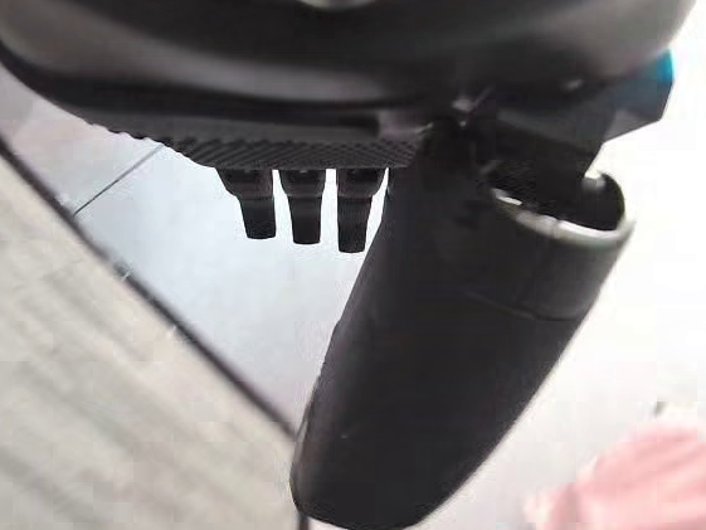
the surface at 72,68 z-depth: 5 centimetres
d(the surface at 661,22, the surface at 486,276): 4 centimetres
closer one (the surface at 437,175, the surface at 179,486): the surface at 437,175
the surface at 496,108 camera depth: 5 centimetres
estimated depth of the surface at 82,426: 78 centimetres
